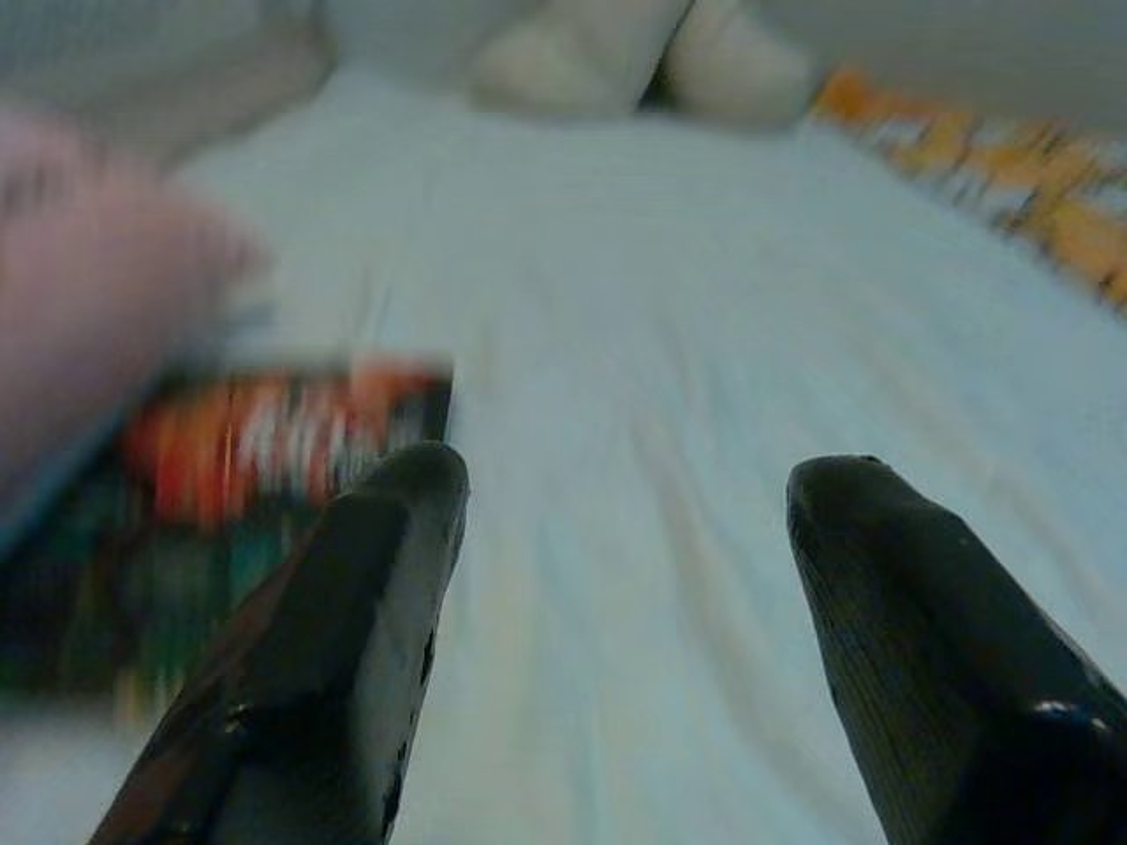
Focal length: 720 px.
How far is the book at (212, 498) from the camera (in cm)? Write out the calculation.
Physical size ≈ 19.9 cm
Opposite edges: (14, 692), (352, 363)
Size in the image = sqrt((352 - 14)^2 + (692 - 363)^2) = 472 px
Depth = focal length * physical size / size in the image = 720 * 19.9 / 472 = 30.4 cm
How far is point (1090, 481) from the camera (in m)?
0.38
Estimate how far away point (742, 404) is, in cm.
41.8
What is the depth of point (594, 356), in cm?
45.0
